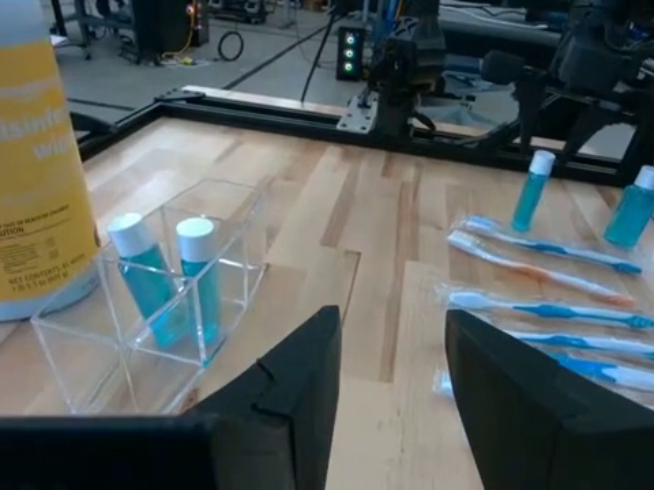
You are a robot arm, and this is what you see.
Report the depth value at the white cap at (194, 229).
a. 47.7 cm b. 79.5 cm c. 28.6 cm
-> c. 28.6 cm
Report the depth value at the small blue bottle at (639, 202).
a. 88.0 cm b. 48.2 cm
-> b. 48.2 cm
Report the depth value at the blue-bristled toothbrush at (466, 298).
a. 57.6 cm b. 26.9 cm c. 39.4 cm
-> c. 39.4 cm
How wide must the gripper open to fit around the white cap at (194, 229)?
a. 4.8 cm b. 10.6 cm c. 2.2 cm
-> c. 2.2 cm
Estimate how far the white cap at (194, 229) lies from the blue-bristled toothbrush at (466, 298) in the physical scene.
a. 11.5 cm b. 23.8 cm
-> b. 23.8 cm
